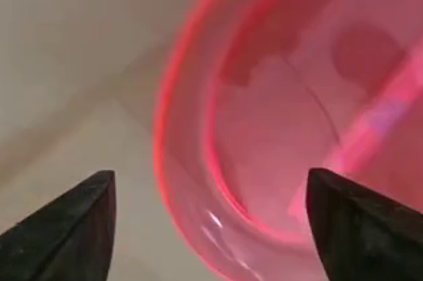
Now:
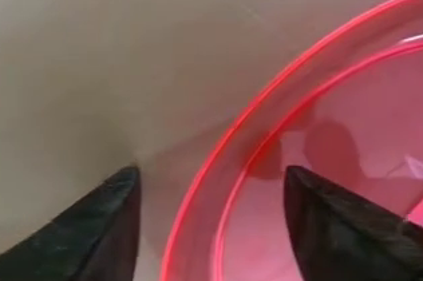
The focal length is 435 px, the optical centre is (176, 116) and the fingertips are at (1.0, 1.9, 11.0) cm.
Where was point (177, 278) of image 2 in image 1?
[172, 157]
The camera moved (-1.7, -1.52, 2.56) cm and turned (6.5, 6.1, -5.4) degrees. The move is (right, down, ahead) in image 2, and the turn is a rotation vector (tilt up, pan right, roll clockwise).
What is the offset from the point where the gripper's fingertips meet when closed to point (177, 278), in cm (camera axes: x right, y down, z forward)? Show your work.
Match in image 1: (172, 157)
Lens distortion: small
Without the rotation = (172, 157) rotated by (-6.5, -6.1, 5.4) degrees = (119, 205)
Shift in y = 205 − 278 = -73 px
Pixels from centre = 205 − 116 = 89 px
Depth = (focal length × move down − pixels from centre × move ahead) ÷ shift = (435 × (-1.52) − 89 × 2.56) ÷ (-73) = (-661.2 − 227.84) ÷ (-73) = -889.04 ÷ (-73) = 12.2 cm
Right of the camera = (x − centre x) × depth ÷ focal length = (177 − 176) × 12.2 ÷ 435 = 0.0 cm
Down from the camera = (y − centre y) × depth ÷ focal length = (278 − 116) × 12.2 ÷ 435 = 4.5 cm
From the fingertips = (right, down, depth) − fingertips = (0.0, 4.5, 12.2) − (1.0, 1.9, 11.0) = (-1.0, 2.6, 1.2) cm
Would closing now pinch that exact spot? no
